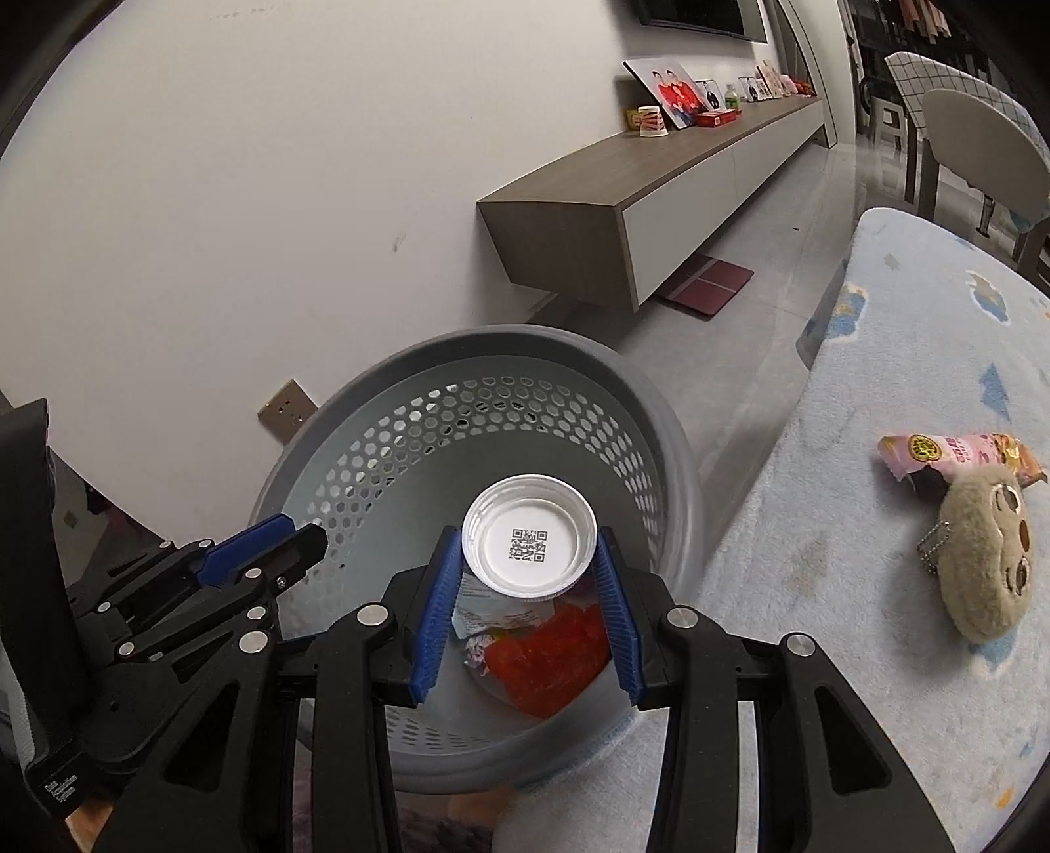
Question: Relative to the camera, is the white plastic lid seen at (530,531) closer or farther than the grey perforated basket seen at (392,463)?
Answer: Closer.

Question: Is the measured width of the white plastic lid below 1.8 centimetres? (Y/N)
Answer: N.

